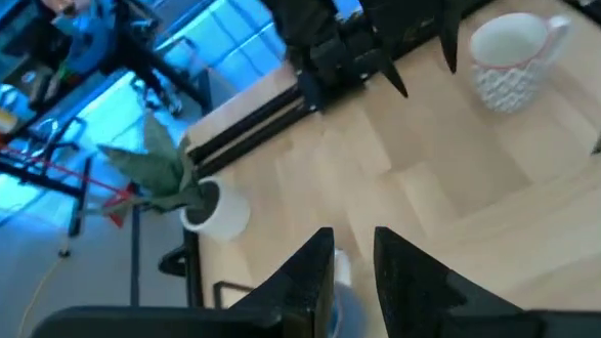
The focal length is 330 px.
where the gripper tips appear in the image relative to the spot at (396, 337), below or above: above
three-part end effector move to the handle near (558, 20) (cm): 25.6 to the right, 10.0 up, 31.3 forward
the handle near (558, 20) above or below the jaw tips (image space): above
